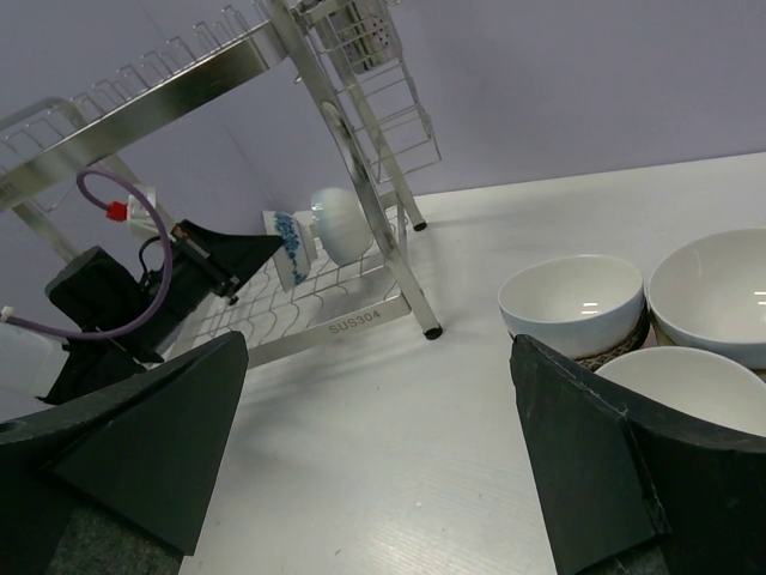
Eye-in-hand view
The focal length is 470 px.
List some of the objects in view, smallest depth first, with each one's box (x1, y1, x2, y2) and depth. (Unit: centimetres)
- white bowl: [596, 347, 766, 436]; 31.3 cm
- white bowl: [646, 229, 766, 369]; 36.3 cm
- brown woven basket: [576, 307, 651, 371]; 36.8 cm
- white bowl: [498, 255, 645, 359]; 42.0 cm
- metal utensil holder: [298, 0, 442, 230]; 56.3 cm
- metal dish rack: [0, 0, 442, 367]; 57.5 cm
- white bowl: [311, 188, 372, 266]; 65.9 cm

